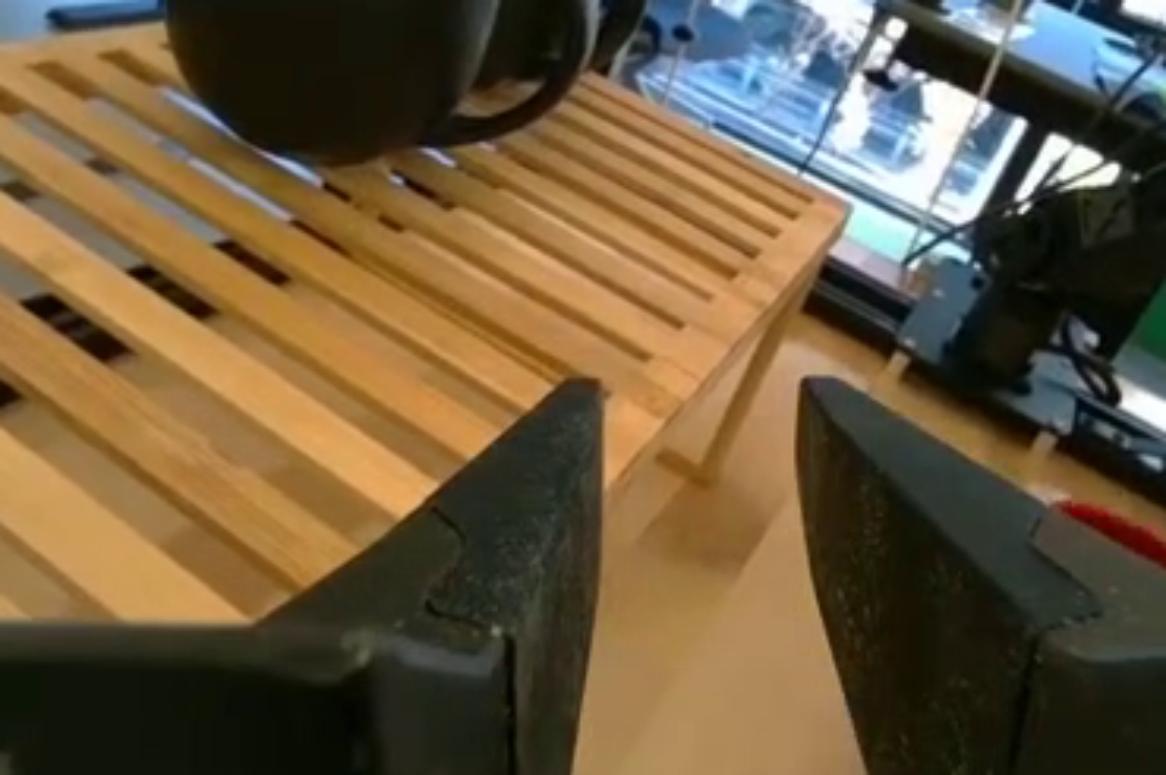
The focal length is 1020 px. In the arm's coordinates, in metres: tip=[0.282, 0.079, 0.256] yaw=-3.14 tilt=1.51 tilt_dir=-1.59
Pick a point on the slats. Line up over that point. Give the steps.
Slats: pixel (505, 278)
Where the gripper would land: below the image
Offset right in the image ≈ -0.012 m
Offset up in the image ≈ 0.197 m
Image right, in the arm's axes = (cos(yaw), sin(yaw)) = (cos(-3.14), sin(-3.14)) = (-1.000, -0.002)
Image up, in the arm's axes = (-sin(yaw), cos(yaw)) = (0.002, -1.000)
Move = offset right × image right + offset up × image up = -0.012 × (-1.000, -0.002) + 0.197 × (0.002, -1.000) = (0.012, -0.197) m
Goal = tip + move = (0.282, 0.079) + (0.012, -0.197) = (0.294, -0.118) m
Length of the move = √(0.012² + (-0.197)²) = 0.197 m
Lined up to begin with (within 0.02 m)? 0.197 ≥ 0.02, so no
